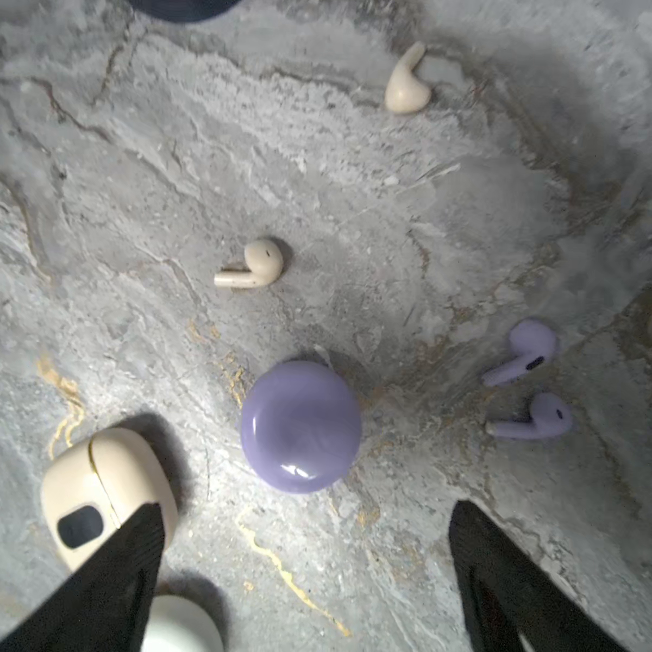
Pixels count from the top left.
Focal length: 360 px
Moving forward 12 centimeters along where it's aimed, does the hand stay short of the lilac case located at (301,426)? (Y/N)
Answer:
N
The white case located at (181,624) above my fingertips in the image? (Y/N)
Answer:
N
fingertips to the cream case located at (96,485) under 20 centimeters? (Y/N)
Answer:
Y
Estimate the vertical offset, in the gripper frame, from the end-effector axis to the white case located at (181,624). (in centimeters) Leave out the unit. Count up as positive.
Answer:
-8.1
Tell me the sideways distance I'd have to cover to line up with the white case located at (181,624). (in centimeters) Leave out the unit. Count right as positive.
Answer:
-5.2
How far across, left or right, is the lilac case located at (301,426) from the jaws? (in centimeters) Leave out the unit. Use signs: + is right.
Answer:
-0.4
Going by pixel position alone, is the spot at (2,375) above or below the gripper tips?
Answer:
above
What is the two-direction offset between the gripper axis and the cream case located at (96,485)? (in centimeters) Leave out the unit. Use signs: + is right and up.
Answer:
-8.2, -2.8
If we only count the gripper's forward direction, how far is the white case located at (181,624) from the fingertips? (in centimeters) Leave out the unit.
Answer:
1.7
